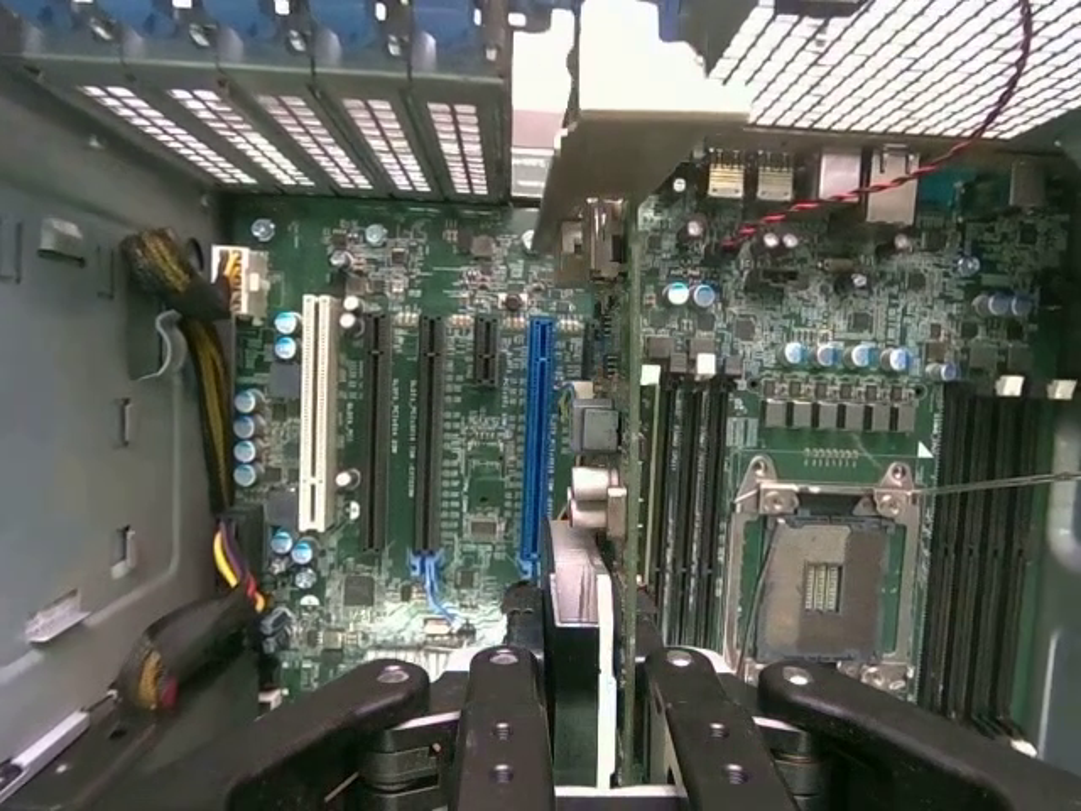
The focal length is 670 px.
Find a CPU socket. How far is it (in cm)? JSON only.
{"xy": [823, 583], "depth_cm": 26.3}
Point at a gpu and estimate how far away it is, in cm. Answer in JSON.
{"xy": [580, 619], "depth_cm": 11.7}
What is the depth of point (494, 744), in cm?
8.2
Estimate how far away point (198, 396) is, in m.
0.235
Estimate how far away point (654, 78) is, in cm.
8.5
